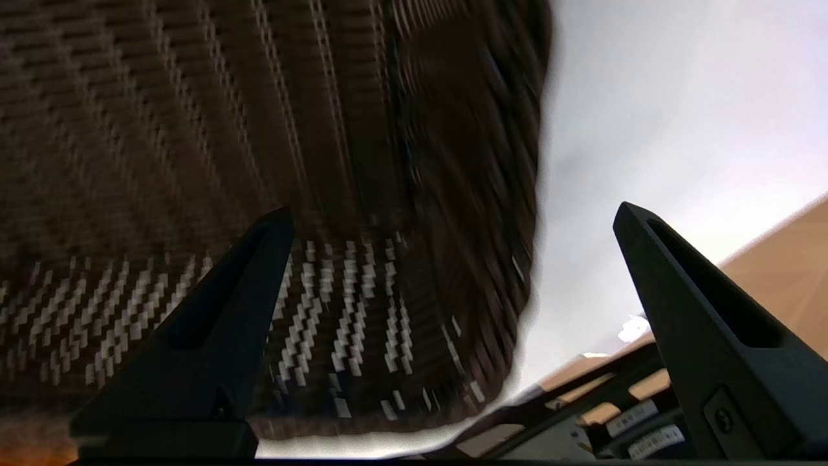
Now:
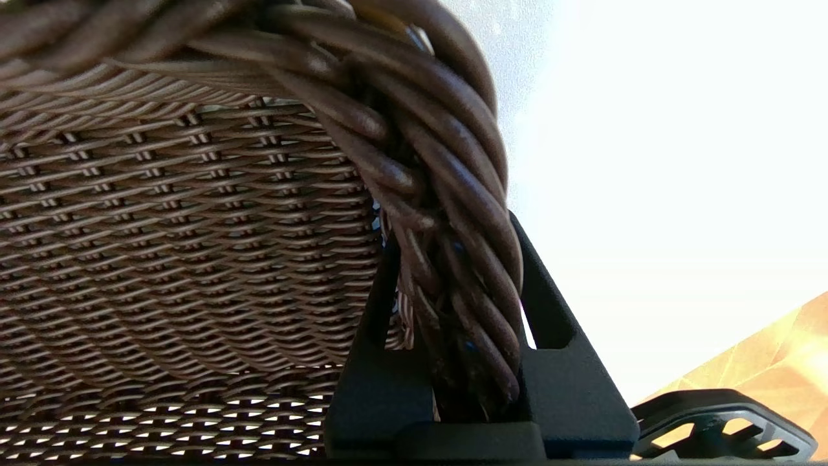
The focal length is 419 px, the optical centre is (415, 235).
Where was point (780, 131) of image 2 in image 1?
[763, 53]
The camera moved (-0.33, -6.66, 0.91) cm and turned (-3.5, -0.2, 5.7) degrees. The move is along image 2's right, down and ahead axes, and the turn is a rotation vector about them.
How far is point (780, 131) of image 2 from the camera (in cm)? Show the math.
Same point in image 1: (763, 53)
Lens distortion: small
With the camera's turn undone = (763, 53) rotated by (3.5, 0.2, -5.7) degrees = (755, -14)
Shift in y = -14 - 131 = -145 px
Pixels from centre = -14 - 235 = -249 px
Depth = (focal length * move down - pixels from centre * move ahead) / shift = (419 * (-6.66) - (-249) * 0.91) / (-145) = (-2790.54 - (-226.59)) / (-145) = -2563.95 / (-145) = 17.7 cm
